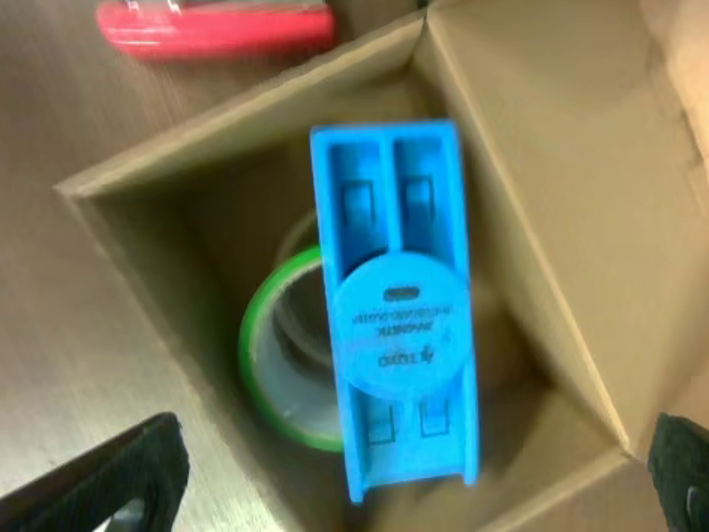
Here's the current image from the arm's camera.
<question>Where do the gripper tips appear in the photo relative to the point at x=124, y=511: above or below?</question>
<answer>Above</answer>
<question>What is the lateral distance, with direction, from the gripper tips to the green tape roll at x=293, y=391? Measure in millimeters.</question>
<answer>59 millimeters to the left</answer>
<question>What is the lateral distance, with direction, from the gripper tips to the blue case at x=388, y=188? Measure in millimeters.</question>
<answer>12 millimeters to the left</answer>
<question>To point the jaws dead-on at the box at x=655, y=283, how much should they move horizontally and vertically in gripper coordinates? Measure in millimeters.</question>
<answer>104 millimeters to the right, 29 millimeters down</answer>
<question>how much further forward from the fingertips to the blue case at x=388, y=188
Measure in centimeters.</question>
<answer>9.5 centimeters</answer>
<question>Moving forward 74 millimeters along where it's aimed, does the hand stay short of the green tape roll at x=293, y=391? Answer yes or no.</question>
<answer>Yes</answer>
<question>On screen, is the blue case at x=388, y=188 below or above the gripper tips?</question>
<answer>Above</answer>
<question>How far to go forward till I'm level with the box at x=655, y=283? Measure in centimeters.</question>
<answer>12.3 centimeters</answer>
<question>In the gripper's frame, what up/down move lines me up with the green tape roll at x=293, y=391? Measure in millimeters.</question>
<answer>75 millimeters down</answer>
